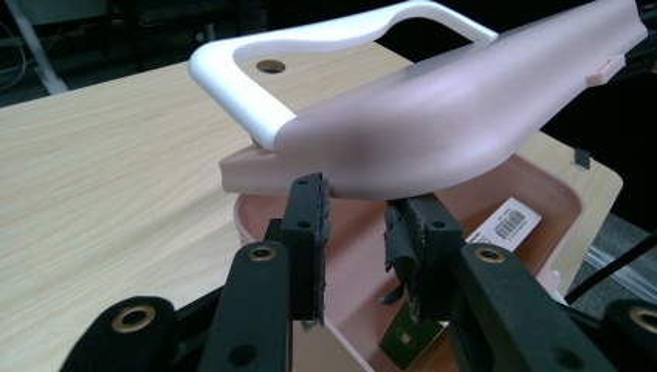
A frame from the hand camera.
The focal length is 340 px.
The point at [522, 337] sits 5.0 cm from the camera.
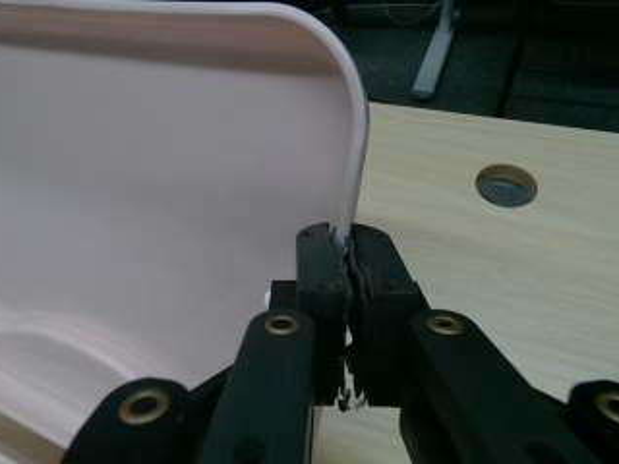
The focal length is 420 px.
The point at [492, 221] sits 34.3 cm from the camera.
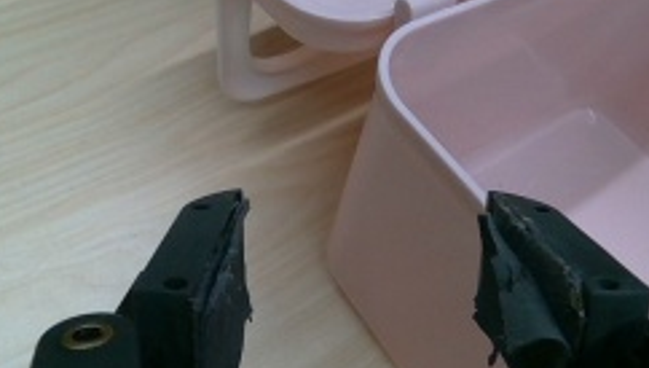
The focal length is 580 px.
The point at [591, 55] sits 29.5 cm from the camera.
